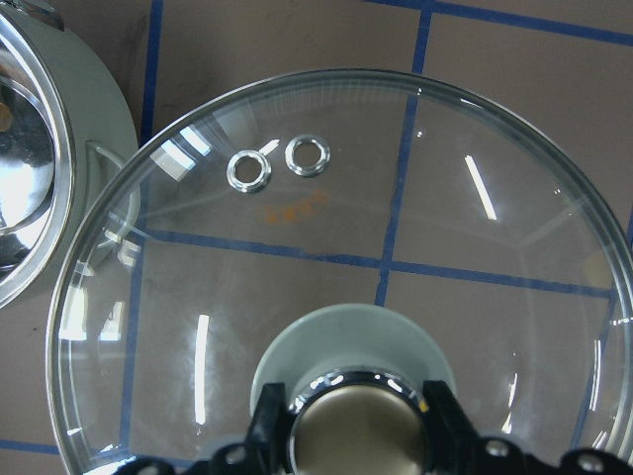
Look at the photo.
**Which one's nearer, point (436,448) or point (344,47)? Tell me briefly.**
Point (436,448).

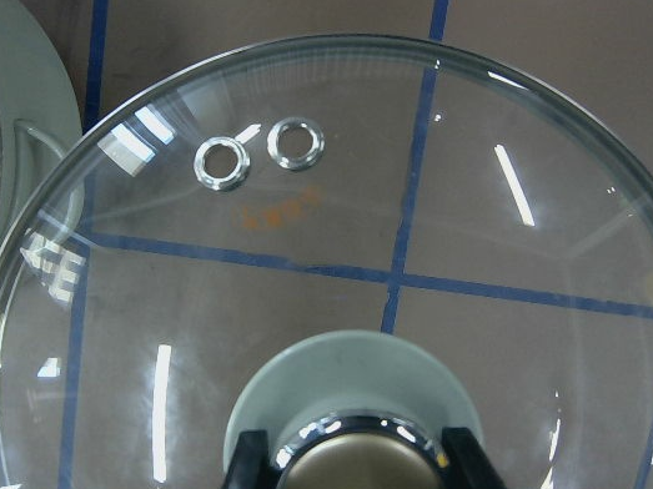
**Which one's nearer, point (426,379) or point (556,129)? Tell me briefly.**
Point (426,379).

